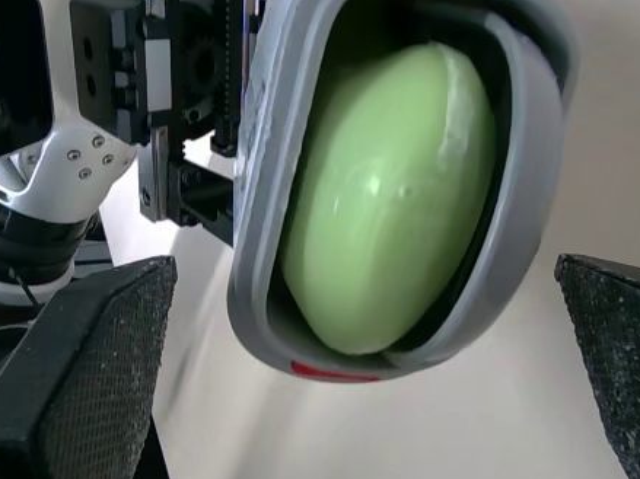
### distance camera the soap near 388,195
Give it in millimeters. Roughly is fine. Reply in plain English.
Looks like 70 mm.

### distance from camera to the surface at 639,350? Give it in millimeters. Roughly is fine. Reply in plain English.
Around 77 mm.

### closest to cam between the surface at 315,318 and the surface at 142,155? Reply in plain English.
The surface at 315,318 is in front.

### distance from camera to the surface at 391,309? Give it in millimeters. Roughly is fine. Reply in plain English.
Roughly 78 mm from the viewpoint.

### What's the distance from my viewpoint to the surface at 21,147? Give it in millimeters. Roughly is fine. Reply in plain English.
It's roughly 155 mm from the lens.

